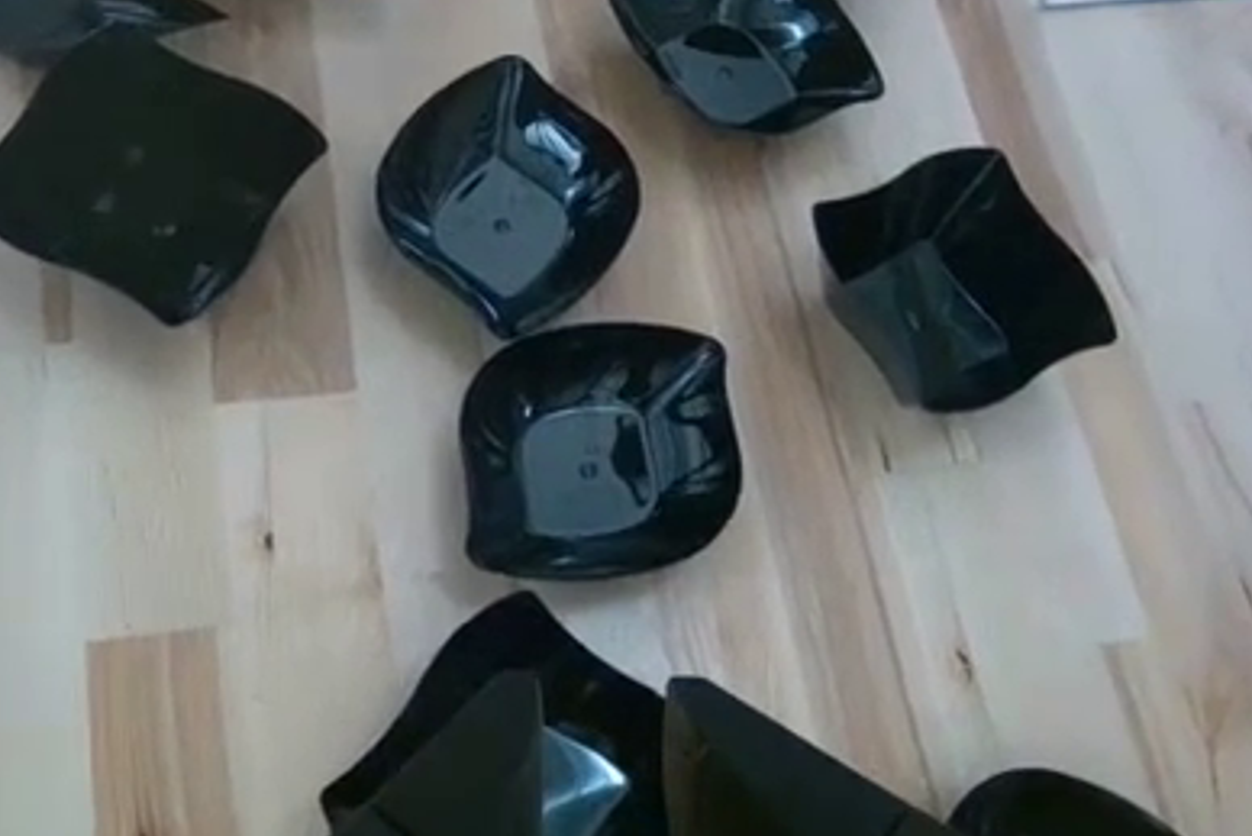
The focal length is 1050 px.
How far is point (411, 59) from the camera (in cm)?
38.3
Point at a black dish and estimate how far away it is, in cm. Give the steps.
Pixel: (966, 295)
Edges: (903, 176), (1014, 391)
Span in pixels = sqrt((1014 - 903)^2 + (391 - 176)^2) = 242 px
Physical span ≈ 8.6 cm
Distance from the camera = focal length * physical span / span in pixels = 1050 * 8.6 / 242 = 37.3 cm
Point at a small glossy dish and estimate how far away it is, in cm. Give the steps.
Pixel: (508, 182)
Edges: (418, 114), (601, 276)
Span in pixels = sqrt((601 - 418)^2 + (276 - 114)^2) = 244 px
Physical span ≈ 8.2 cm
Distance from the camera = focal length * physical span / span in pixels = 1050 * 8.2 / 244 = 35.3 cm
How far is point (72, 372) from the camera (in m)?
0.332
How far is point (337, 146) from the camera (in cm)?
36.8
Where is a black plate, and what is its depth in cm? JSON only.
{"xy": [737, 27], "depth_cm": 37.9}
